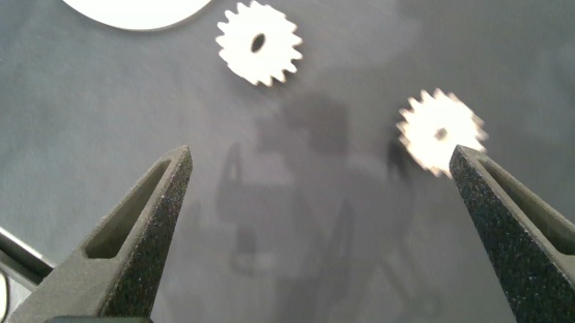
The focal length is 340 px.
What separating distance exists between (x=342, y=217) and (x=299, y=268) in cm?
4.9

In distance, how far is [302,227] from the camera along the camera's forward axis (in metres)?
0.236

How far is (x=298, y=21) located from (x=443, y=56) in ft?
0.310

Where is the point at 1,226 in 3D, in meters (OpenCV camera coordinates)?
(-0.216, 0.049, 0.253)

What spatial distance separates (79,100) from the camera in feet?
0.768

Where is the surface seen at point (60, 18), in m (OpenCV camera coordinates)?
(-0.151, -0.096, 0.227)

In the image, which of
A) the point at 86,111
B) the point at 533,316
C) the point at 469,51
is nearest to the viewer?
the point at 533,316

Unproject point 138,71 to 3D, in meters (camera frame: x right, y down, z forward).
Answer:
(-0.100, -0.060, 0.228)

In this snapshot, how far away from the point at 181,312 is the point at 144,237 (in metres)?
0.199

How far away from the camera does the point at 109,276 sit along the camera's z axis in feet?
0.234

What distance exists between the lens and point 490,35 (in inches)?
8.22

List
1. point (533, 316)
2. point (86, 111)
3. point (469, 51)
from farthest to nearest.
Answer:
point (86, 111)
point (469, 51)
point (533, 316)

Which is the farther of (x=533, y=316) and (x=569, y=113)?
(x=569, y=113)

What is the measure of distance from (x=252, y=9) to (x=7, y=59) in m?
0.178

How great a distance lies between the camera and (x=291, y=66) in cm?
20.1

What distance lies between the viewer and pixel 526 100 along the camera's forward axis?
0.699 feet

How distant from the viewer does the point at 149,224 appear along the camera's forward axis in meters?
0.087

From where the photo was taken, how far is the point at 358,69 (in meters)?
0.218

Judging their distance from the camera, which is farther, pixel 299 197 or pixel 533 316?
pixel 299 197

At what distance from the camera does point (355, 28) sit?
214 millimetres

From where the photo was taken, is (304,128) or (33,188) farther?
(33,188)

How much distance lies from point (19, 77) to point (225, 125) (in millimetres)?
148

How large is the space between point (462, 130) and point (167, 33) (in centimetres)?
19.5
